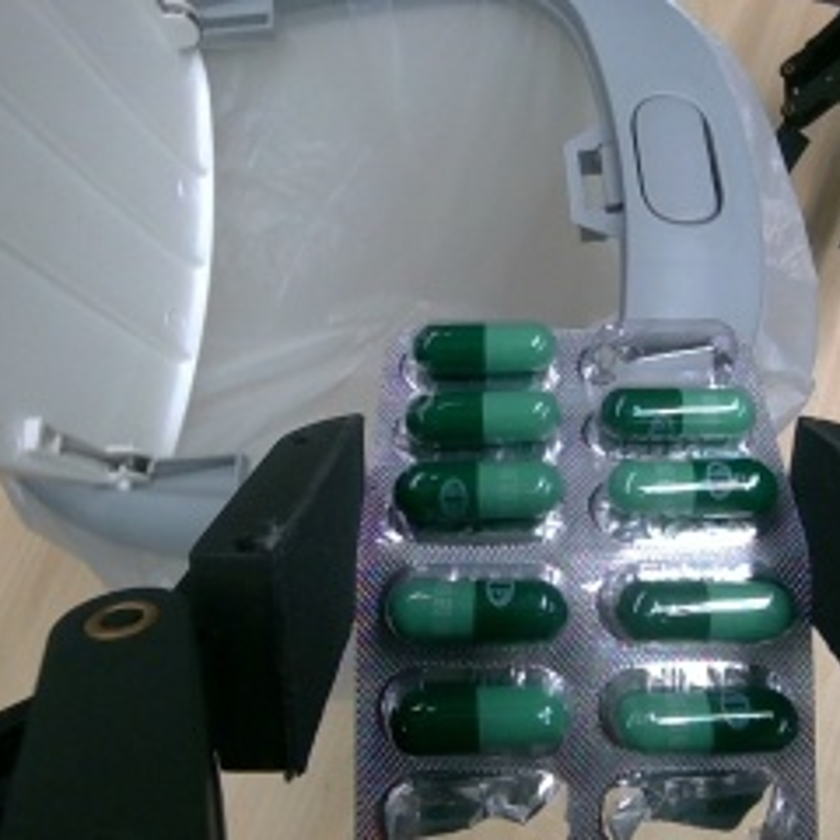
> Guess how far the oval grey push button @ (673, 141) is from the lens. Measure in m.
Close to 0.201 meters.
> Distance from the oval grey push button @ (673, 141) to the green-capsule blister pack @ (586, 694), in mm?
About 163 millimeters apart.
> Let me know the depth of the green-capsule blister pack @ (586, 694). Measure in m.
I'd say 0.080 meters.
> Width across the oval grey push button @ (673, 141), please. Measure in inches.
Probably around 0.8 inches.
